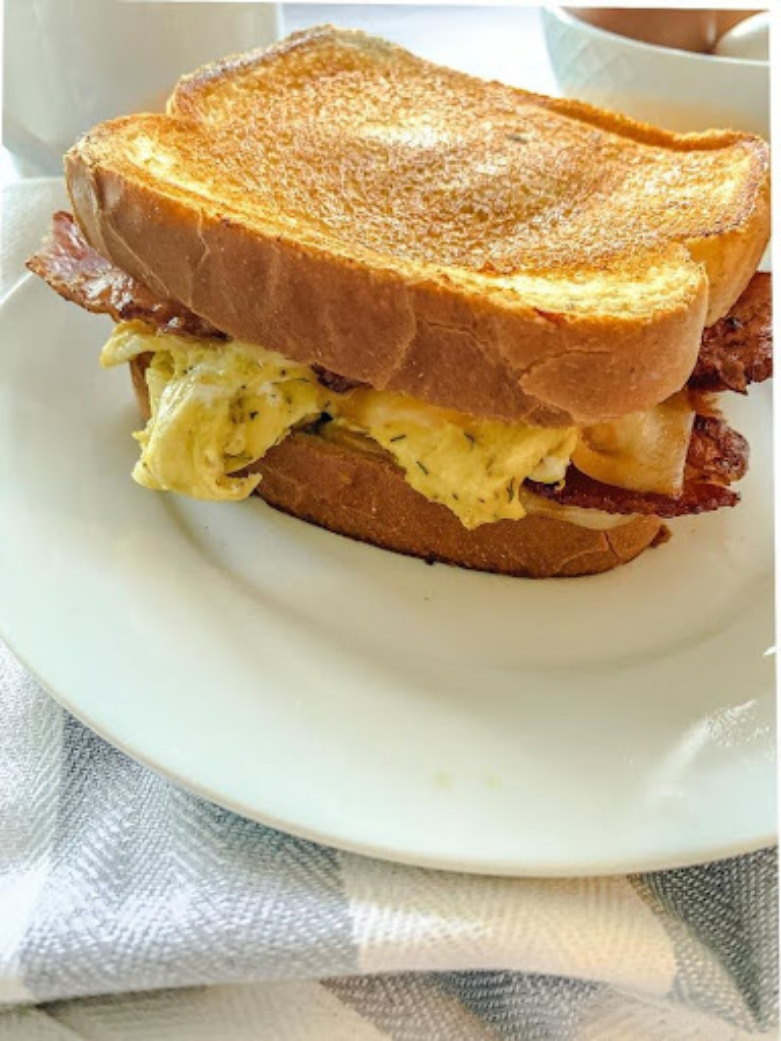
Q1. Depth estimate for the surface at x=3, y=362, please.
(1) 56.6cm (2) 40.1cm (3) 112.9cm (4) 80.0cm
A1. (2) 40.1cm

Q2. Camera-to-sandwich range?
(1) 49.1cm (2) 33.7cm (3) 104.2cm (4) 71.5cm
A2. (2) 33.7cm

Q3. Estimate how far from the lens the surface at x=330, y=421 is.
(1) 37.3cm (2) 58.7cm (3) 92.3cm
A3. (1) 37.3cm

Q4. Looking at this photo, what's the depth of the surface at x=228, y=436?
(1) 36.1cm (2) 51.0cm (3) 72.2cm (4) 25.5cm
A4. (1) 36.1cm

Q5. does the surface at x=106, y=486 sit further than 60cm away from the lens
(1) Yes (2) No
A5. (2) No

